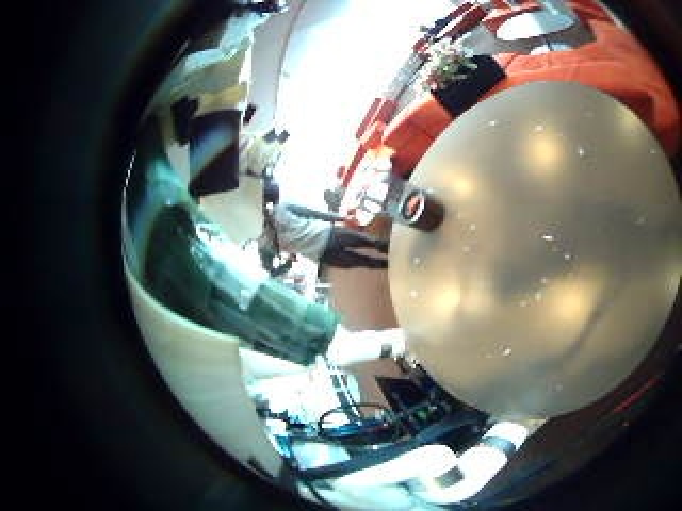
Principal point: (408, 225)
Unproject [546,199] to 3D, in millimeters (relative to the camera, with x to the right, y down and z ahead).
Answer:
(276, -52, 256)

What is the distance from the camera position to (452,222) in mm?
444

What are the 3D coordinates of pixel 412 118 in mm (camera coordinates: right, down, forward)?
(29, -984, 1303)

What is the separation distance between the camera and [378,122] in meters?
2.29

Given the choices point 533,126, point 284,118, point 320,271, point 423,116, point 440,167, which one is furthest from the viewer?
point 320,271

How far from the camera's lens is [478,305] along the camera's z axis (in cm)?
31.6

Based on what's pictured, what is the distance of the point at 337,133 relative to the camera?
162.35 inches

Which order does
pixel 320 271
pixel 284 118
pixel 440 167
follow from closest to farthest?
pixel 440 167
pixel 284 118
pixel 320 271

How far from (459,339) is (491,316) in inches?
4.07

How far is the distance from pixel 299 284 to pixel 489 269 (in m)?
5.35

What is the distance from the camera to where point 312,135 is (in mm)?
3742

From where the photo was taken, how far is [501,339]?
248 mm

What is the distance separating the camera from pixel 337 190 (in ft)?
13.58

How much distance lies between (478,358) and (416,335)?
0.681ft

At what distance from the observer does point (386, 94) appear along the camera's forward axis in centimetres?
406.6

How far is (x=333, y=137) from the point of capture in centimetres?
411.4

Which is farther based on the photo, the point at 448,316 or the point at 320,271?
the point at 320,271

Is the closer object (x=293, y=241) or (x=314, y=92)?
(x=293, y=241)

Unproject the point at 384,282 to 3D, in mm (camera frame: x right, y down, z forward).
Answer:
(-324, 755, 2029)

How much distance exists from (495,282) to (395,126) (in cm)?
163.0

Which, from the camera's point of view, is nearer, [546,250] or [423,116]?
[546,250]

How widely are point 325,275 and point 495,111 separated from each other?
18.537 feet

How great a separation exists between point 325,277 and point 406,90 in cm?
644.3
